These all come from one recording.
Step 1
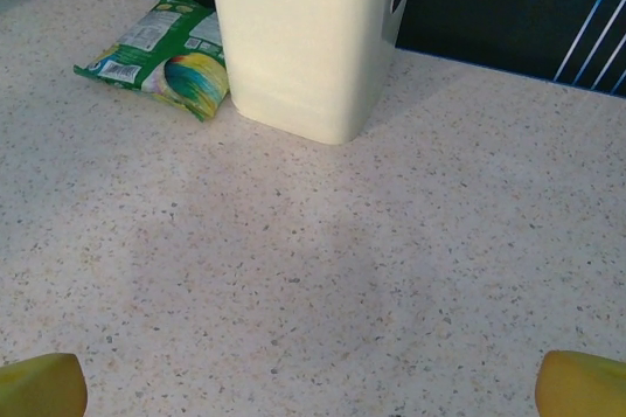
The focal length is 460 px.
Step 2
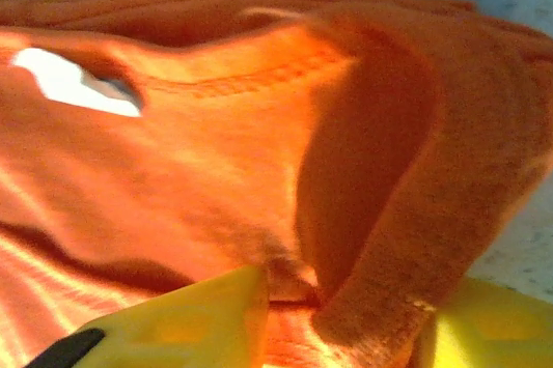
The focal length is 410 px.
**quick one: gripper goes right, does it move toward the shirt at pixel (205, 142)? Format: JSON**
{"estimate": false}

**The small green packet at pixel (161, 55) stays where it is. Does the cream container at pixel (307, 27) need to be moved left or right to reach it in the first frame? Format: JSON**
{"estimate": "left"}

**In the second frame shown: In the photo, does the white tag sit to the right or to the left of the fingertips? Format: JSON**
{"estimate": "left"}

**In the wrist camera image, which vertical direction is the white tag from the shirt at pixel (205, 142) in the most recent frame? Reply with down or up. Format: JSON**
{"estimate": "up"}

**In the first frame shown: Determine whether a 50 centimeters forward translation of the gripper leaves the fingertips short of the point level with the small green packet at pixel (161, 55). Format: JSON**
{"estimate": false}

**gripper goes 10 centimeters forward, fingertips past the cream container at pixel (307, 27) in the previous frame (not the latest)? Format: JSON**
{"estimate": false}

